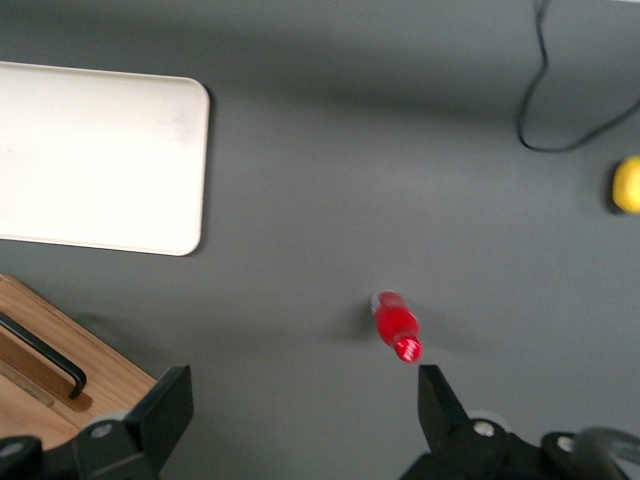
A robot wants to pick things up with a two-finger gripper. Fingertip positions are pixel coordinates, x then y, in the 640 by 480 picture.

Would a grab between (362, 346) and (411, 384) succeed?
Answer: No

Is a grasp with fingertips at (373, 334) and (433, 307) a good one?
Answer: No

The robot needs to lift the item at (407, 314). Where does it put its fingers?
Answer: [[373, 333], [435, 346]]

